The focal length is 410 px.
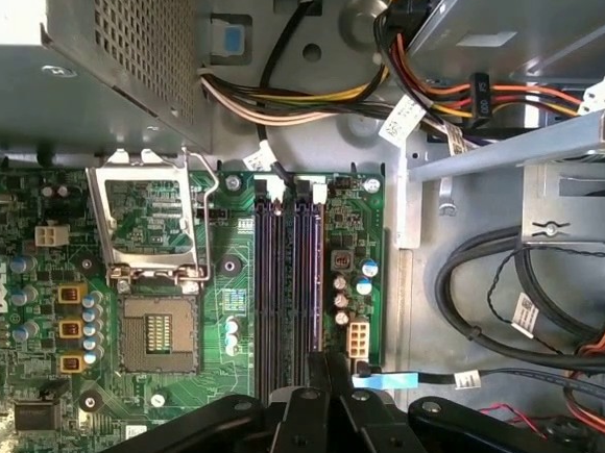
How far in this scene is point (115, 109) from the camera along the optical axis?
0.384 feet

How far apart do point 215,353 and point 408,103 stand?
0.157 meters

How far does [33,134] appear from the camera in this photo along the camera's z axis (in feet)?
0.532

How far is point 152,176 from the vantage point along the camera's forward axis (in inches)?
7.45

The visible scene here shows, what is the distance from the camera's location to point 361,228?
8.53 inches

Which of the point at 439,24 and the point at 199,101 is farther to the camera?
the point at 199,101

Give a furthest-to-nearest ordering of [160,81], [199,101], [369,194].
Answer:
[369,194], [199,101], [160,81]

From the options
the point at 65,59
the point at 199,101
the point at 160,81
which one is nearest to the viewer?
the point at 65,59

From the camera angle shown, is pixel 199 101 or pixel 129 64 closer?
pixel 129 64

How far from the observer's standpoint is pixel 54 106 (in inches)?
4.48

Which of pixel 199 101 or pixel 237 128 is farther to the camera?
pixel 237 128

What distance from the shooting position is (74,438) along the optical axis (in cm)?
21.6

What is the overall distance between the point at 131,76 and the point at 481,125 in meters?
0.158

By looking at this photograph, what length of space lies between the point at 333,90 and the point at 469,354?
0.544ft

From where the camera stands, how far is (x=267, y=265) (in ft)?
0.690

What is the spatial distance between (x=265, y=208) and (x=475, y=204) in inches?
4.66

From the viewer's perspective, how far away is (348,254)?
21.2 centimetres

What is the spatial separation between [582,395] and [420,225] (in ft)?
0.455

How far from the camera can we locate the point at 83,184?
0.209 meters

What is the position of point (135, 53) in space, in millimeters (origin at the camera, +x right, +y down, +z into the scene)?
(-45, -47, 111)

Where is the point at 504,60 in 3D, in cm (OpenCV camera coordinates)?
(8.7, -7.2, 17.9)

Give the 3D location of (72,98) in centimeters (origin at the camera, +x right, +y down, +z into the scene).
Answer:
(-5.9, -3.3, 10.5)

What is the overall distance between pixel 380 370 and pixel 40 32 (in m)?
0.197
